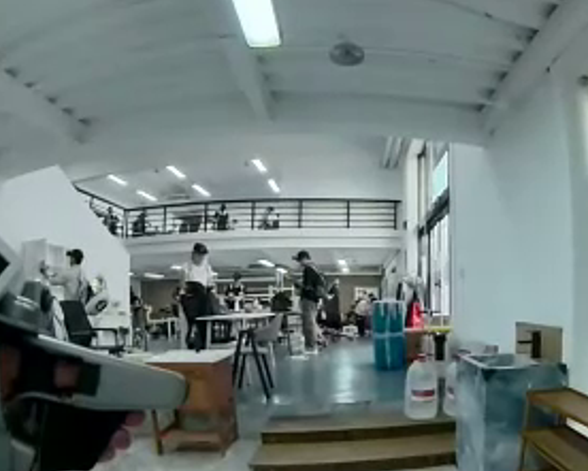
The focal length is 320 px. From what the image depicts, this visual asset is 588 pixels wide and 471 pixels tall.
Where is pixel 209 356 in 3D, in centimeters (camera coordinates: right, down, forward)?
(-71.1, 92.0, 258.9)

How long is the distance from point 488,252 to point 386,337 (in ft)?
5.948

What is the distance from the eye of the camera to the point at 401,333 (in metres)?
3.751

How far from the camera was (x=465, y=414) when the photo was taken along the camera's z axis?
147.3 centimetres

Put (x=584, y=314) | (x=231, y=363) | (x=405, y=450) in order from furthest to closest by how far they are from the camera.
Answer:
(x=231, y=363) > (x=405, y=450) > (x=584, y=314)

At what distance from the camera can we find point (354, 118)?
276.4 centimetres

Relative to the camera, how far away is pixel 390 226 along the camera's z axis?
5.478m

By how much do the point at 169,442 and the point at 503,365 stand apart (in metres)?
2.729

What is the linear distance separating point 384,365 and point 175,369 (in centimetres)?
249.3

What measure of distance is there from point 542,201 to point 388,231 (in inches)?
148.99

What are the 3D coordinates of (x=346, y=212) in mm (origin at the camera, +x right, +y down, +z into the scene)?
(863, -412, 5646)

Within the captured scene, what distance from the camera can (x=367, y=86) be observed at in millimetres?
2624

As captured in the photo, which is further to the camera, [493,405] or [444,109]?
[444,109]

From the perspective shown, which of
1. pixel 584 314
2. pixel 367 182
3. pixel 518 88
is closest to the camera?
pixel 584 314

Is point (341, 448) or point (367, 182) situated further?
point (367, 182)

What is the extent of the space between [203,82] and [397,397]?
10.256 feet

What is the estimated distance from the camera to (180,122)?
3060mm

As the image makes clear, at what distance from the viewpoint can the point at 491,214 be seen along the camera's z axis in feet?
8.175

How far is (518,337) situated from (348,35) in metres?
2.372

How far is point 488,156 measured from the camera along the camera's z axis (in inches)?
102.38

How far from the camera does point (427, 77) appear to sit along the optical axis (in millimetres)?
2366

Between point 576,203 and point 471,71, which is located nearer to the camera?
point 576,203

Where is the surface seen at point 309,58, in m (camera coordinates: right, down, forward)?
(0.044, -1.278, 2.397)
